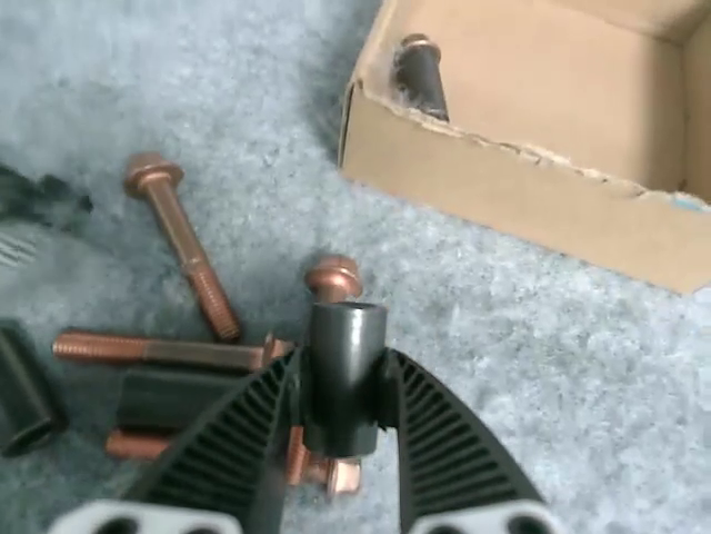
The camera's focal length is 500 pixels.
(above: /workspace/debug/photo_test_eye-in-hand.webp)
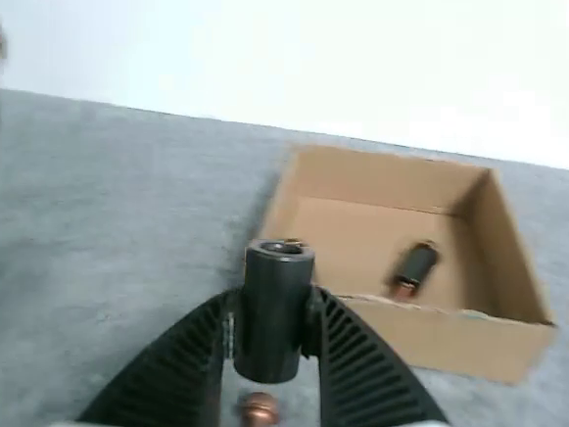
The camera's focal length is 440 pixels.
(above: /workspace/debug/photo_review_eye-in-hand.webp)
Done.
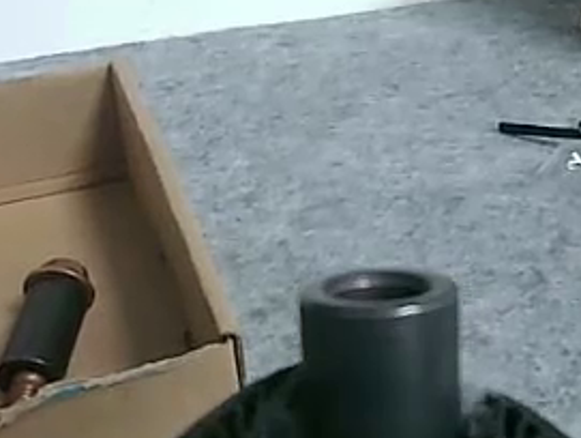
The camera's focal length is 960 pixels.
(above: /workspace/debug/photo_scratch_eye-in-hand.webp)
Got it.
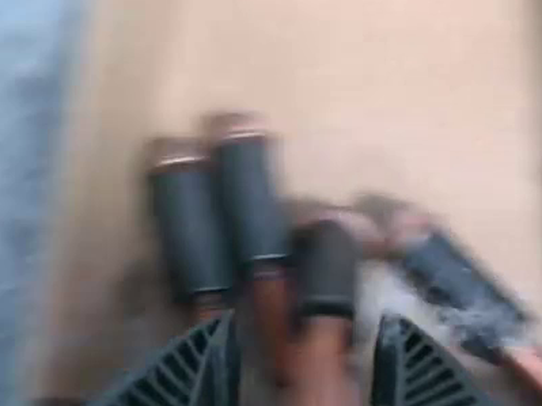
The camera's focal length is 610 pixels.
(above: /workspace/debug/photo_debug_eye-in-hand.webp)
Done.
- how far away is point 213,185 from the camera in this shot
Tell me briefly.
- 188 millimeters or so.
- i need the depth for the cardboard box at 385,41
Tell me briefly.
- 219 millimeters from the camera.
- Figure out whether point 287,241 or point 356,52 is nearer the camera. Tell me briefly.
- The closer one is point 287,241.
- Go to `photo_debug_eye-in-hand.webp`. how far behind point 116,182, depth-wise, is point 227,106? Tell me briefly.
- The gap is 28 millimeters.
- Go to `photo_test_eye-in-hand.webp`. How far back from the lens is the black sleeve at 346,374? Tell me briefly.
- I'd estimate 116 millimeters.
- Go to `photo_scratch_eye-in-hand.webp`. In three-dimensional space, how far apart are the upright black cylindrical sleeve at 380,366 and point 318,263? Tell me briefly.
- The distance is about 223 millimeters.
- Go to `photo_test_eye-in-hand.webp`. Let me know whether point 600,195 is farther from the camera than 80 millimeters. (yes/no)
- Yes.
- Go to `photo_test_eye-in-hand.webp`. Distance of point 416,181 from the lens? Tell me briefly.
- About 197 millimeters from the camera.
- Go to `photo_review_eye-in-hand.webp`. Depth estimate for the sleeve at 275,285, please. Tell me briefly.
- Its depth is about 117 millimeters.
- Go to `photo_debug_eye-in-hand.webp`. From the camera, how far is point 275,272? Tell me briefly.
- 176 millimeters or so.
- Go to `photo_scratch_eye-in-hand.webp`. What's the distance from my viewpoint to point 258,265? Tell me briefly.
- Approximately 338 millimeters.
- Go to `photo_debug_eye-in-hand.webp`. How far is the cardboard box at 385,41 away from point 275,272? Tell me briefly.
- My estimate is 97 millimeters.
